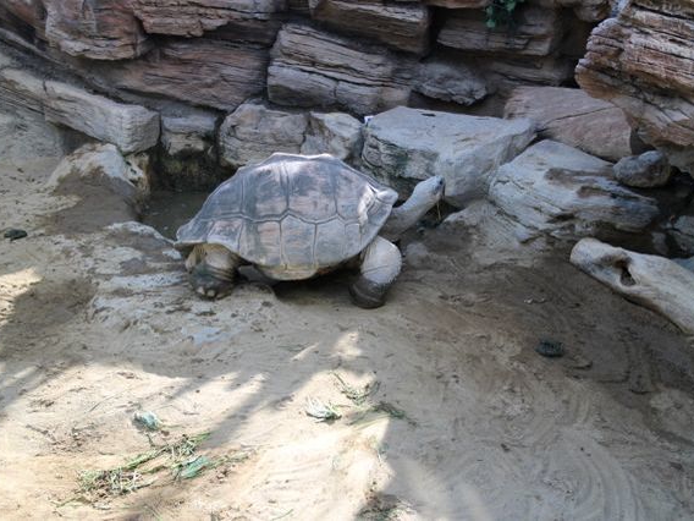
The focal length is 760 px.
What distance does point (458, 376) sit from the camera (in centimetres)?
467

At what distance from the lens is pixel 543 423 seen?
4.28 meters

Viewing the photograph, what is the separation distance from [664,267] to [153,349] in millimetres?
3483

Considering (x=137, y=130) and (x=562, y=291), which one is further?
(x=137, y=130)

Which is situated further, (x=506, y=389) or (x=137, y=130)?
(x=137, y=130)

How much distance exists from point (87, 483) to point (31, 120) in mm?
6078

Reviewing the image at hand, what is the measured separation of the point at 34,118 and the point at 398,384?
20.2 feet

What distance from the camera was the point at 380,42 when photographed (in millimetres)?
7882

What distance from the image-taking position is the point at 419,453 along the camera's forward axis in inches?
154

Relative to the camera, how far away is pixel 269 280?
6.02 metres

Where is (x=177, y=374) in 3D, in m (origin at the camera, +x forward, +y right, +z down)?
(4.67, -1.04, 0.70)

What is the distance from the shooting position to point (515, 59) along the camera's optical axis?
25.6 ft

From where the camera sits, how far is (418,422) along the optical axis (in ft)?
13.7

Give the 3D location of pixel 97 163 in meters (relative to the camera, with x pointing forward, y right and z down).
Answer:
(7.94, -2.60, -1.01)

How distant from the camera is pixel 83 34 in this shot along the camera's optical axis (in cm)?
806

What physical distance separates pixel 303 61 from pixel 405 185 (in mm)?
1951

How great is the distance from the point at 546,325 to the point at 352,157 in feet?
10.1

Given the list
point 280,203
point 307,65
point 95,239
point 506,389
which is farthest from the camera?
point 307,65

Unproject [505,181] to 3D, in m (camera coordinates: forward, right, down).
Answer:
(6.48, 1.36, -0.68)

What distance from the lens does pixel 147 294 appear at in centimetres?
567

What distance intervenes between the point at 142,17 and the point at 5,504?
227 inches

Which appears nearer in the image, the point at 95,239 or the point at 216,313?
the point at 216,313

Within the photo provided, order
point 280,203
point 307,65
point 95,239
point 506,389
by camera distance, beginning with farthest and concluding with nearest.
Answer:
point 307,65, point 95,239, point 280,203, point 506,389
